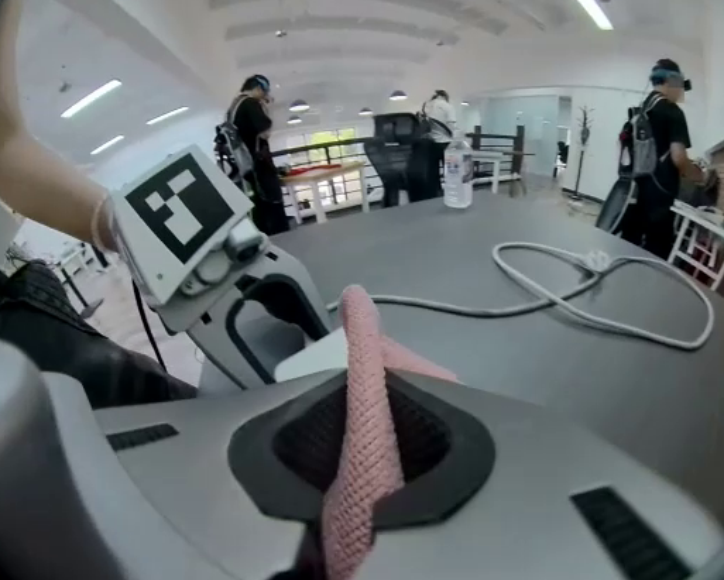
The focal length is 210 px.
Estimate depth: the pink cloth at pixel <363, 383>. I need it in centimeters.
~8.9 cm

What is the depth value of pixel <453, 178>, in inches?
~18.8 in

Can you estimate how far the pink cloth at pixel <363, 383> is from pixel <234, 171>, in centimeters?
~184.4 cm

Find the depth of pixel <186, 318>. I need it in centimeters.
~12.3 cm

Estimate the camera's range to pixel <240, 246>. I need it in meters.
~0.136 m

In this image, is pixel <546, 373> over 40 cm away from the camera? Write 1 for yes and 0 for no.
0

